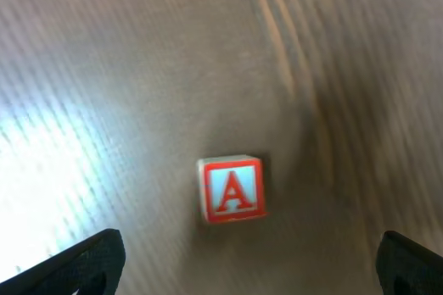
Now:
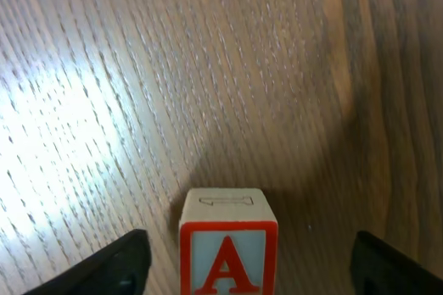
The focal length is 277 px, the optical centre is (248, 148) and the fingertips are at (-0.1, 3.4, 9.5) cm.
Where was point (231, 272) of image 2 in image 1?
[236, 194]
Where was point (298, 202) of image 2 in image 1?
[270, 162]
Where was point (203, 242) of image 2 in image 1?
[217, 176]
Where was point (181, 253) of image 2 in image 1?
[204, 185]
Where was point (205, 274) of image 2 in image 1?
[220, 197]
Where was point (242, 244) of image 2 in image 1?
[240, 175]
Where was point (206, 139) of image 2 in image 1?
[207, 124]
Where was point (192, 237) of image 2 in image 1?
[210, 174]
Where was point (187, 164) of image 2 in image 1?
[196, 143]
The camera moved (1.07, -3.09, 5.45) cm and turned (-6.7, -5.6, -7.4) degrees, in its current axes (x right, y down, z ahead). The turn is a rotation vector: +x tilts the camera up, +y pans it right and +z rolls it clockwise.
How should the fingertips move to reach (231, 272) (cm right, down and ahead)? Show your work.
In image 1: (236, 194)
Lens distortion: small
Without the rotation = (236, 194) rotated by (6.7, 5.6, 7.4) degrees = (259, 161)
Disparity in y = 161 - 272 = -111 px
Pixels from centre = 161 - 148 = 13 px
Depth = (focal length * move down - pixels from centre * move ahead) / disparity = (277 * (-3.09) - 13 * 5.45) / (-111) = (-855.93 - 70.85) / (-111) = -926.78 / (-111) = 8.3 cm
Right of the camera = (x - centre x) * depth / focal length = (231 - 248) * 8.3 / 277 = -0.5 cm
Down from the camera = (y - centre y) * depth / focal length = (272 - 148) * 8.3 / 277 = 3.7 cm
Offset = (right, down, depth) - fingertips = (-0.5, 3.7, 8.3) - (-0.1, 3.4, 9.5) = (-0.4, 0.3, -1.2) cm
Between the fingers? yes
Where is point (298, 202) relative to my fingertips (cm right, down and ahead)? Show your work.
In image 1: (270, 162)
Lens distortion: small
Without the rotation = (270, 162) rotated by (6.7, 5.6, 7.4) degrees = (298, 134)
Disparity in y = 134 - 202 = -68 px
Pixels from centre = 134 - 148 = -14 px
Depth = (focal length * move down - pixels from centre * move ahead) / disparity = (277 * (-3.09) - (-14) * 5.45) / (-68) = (-855.93 - (-76.3)) / (-68) = -779.63 / (-68) = 11.5 cm
Right of the camera = (x - centre x) * depth / focal length = (298 - 248) * 11.5 / 277 = 2.1 cm
Down from the camera = (y - centre y) * depth / focal length = (202 - 148) * 11.5 / 277 = 2.2 cm
Offset = (right, down, depth) - fingertips = (2.1, 2.2, 11.5) - (-0.1, 3.4, 9.5) = (2.2, -1.2, 2.0) cm
Between the fingers? no
